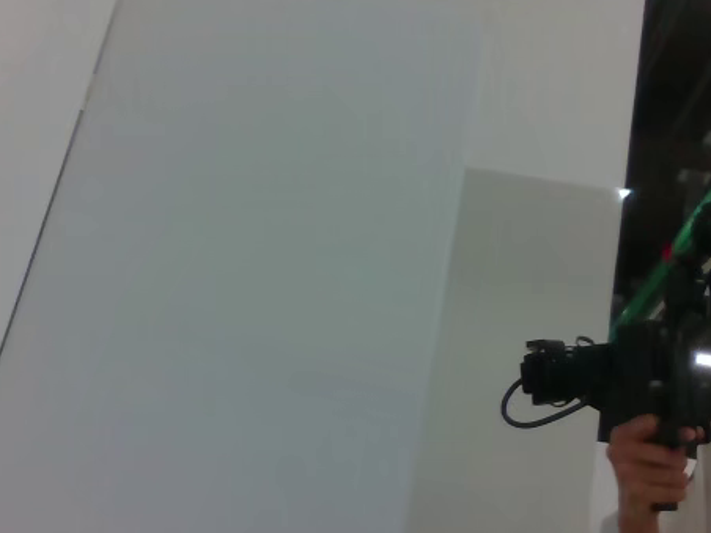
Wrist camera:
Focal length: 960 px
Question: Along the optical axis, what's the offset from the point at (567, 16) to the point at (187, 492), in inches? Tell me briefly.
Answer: Close to -50.7 inches.

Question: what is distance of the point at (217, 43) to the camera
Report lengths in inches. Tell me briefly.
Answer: 39.2 inches or so.

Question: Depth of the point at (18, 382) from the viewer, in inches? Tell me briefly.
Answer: Depth: 32.6 inches.

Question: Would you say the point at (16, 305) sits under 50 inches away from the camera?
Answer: yes

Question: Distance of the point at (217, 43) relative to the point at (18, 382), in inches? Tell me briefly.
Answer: It's about 15.9 inches.

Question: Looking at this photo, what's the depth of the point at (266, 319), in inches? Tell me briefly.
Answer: About 34.5 inches.

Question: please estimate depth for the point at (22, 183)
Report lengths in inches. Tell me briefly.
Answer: That's 33.3 inches.

